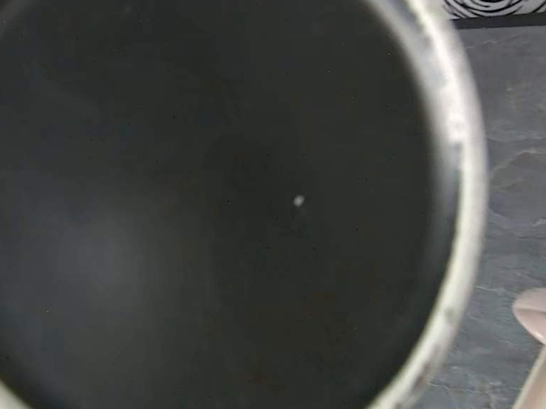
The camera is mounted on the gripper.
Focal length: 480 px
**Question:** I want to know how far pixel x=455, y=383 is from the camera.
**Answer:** 34.1 centimetres.

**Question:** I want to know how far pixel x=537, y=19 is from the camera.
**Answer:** 49.5 centimetres.

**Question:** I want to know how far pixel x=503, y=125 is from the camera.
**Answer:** 43.4 centimetres.

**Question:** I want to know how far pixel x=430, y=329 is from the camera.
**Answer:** 6.5 centimetres.

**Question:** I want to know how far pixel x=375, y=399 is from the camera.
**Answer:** 6.5 centimetres.

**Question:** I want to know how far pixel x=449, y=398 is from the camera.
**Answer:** 33.8 centimetres.

